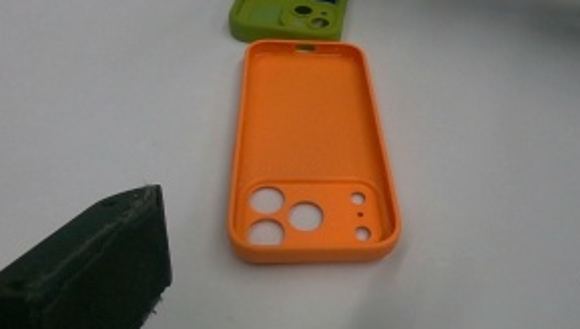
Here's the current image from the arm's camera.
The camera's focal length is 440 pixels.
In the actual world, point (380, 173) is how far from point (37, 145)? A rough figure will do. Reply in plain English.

About 7 inches apart.

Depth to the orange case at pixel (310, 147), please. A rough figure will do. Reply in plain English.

Roughly 9 inches.

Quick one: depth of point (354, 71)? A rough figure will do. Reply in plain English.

Point (354, 71) sits about 11 inches away.

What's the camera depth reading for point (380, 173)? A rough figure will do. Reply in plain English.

The depth is 8 inches.

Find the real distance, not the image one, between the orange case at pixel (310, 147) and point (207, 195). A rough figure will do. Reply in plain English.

2 inches or so.

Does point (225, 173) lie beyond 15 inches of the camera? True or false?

False

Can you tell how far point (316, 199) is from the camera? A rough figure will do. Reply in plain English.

8 inches or so.

